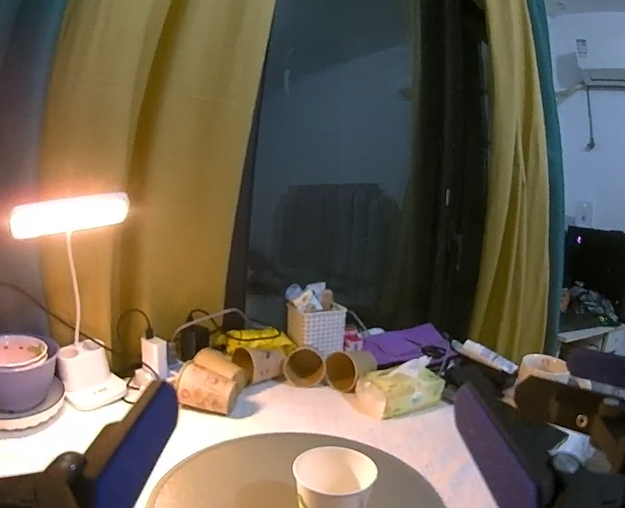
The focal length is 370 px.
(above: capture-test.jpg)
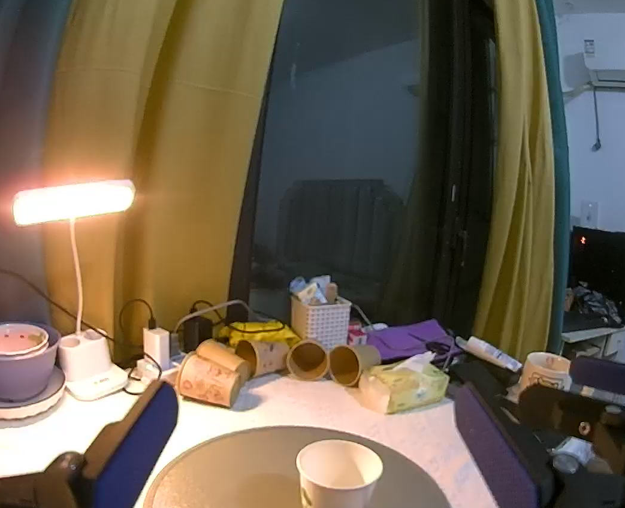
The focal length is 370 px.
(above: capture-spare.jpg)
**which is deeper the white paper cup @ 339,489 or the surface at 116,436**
The white paper cup @ 339,489 is deeper.

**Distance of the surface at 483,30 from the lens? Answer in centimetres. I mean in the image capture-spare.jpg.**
124.0 centimetres.

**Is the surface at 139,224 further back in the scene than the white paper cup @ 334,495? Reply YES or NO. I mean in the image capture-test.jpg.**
YES.

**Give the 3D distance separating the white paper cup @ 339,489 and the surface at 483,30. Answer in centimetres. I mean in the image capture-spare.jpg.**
About 168.7 centimetres, straight-line.

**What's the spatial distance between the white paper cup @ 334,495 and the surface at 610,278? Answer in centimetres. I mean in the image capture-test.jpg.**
Close to 186.3 centimetres.

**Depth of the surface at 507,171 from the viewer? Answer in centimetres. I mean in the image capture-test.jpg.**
Close to 112.6 centimetres.

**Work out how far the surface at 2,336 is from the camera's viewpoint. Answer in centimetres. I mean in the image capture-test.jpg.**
Approximately 41.3 centimetres.

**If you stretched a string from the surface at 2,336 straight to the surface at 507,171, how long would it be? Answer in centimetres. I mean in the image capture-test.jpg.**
They're about 142.8 centimetres apart.

